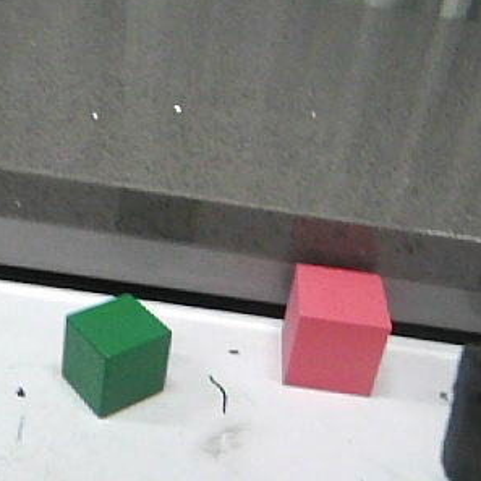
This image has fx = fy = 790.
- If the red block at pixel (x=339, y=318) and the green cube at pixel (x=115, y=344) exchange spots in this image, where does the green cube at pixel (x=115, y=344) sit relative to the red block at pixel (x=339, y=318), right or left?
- Right
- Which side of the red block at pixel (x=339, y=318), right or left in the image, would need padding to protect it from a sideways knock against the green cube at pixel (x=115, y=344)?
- Left
